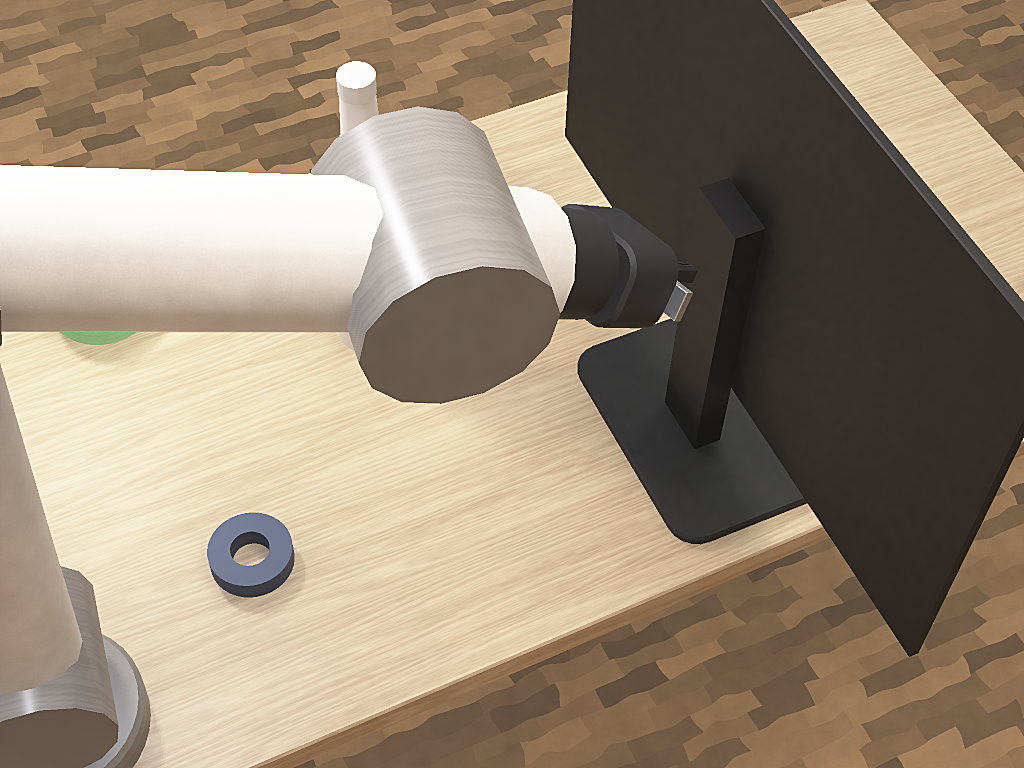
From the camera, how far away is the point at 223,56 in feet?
8.817

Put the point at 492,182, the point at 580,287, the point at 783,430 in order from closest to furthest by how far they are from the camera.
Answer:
the point at 492,182 → the point at 580,287 → the point at 783,430

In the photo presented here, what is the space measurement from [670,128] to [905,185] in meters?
0.325

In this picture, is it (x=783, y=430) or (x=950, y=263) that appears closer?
(x=950, y=263)

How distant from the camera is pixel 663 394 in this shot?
1383 mm

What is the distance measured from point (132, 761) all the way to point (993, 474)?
0.654 metres

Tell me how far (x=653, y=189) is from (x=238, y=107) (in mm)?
1452

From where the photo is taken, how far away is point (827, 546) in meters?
2.129

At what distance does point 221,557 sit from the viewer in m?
1.268

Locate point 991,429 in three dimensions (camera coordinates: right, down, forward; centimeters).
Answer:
(28.9, 2.7, 94.7)

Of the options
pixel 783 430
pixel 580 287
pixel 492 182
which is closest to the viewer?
pixel 492 182

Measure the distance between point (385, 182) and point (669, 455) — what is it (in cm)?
59.4

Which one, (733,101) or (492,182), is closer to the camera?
(492,182)

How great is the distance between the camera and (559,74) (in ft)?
8.774

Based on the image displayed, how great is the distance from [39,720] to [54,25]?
1.929m

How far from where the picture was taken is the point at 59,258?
754mm

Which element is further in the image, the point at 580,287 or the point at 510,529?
the point at 510,529

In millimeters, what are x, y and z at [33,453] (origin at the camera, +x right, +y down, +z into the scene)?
(-410, 60, 1347)

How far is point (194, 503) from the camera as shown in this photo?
1.320 metres

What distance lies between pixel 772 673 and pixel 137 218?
4.678 feet

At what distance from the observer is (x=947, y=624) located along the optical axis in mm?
2062

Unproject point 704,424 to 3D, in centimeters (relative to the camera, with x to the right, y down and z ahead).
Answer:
(16.2, 3.4, 132.3)

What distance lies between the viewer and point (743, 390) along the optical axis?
50.27 inches
